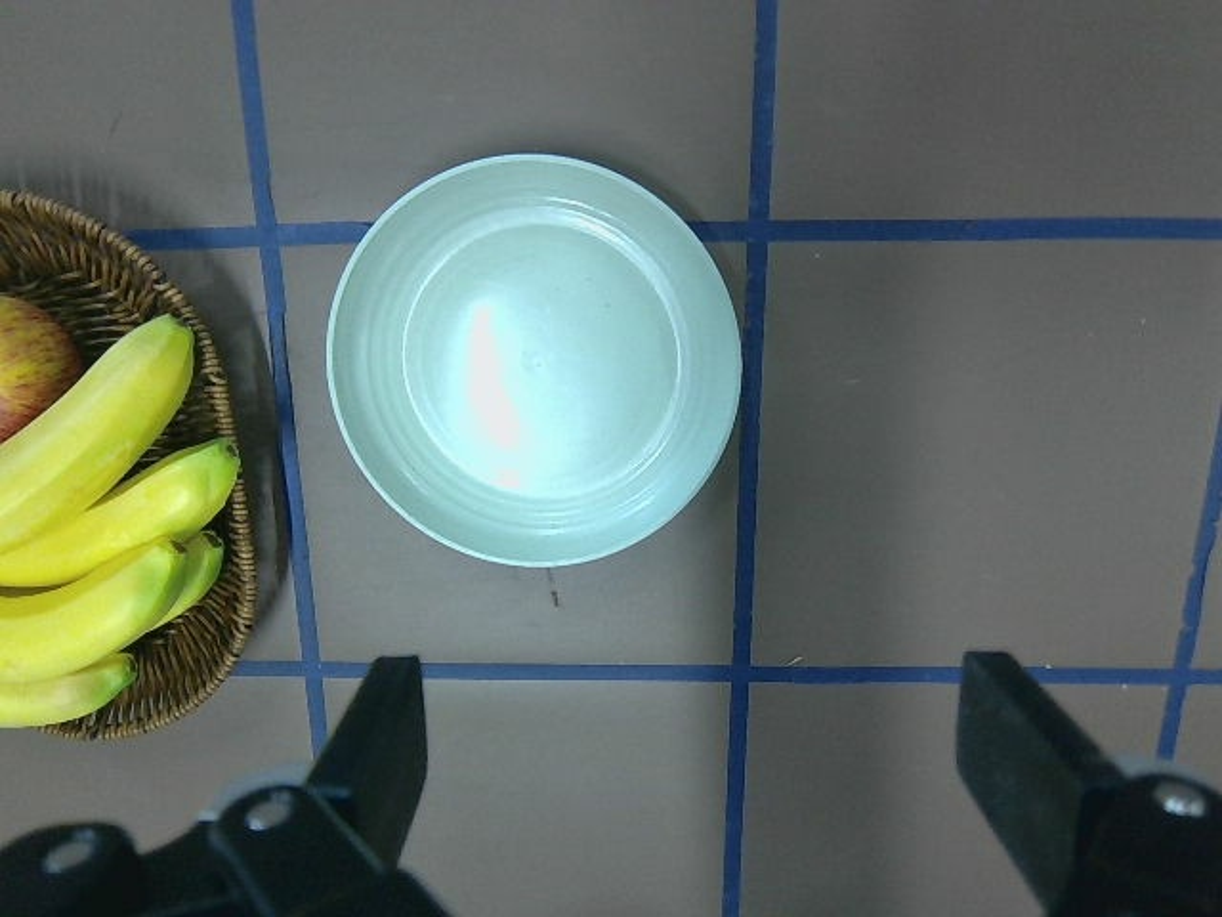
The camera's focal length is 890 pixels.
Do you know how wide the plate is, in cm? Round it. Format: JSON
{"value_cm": 20}

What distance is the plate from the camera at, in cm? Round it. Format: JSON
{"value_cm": 44}

